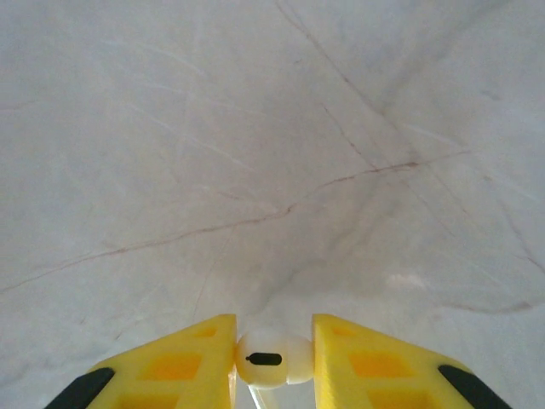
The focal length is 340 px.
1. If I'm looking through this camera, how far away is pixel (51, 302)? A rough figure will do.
Roughly 5 inches.
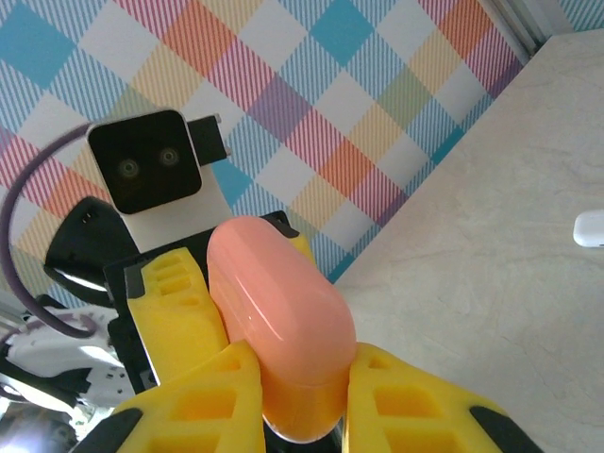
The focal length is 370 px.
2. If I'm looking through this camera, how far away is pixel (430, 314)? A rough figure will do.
Roughly 21 inches.
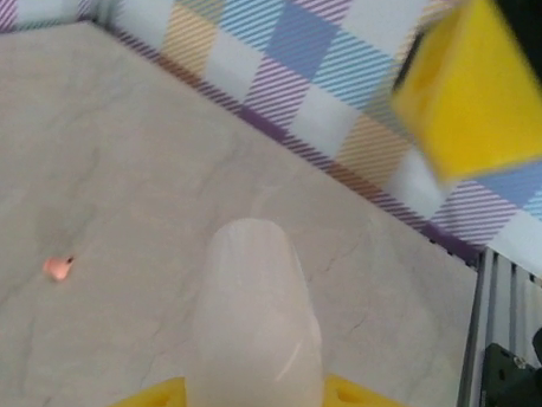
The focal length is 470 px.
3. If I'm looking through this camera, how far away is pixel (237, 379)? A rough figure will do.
Roughly 2 inches.
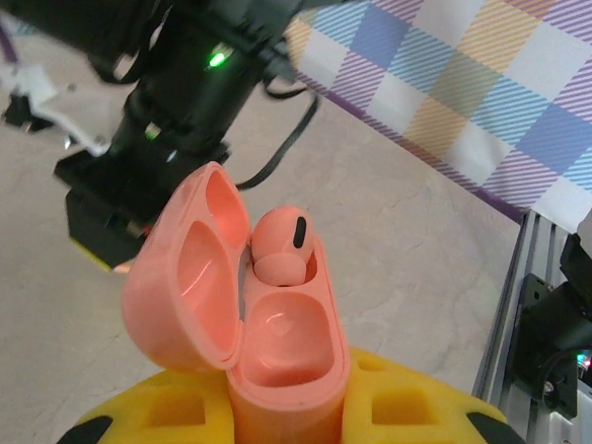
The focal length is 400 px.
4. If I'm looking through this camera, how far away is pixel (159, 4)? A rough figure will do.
Roughly 7 inches.
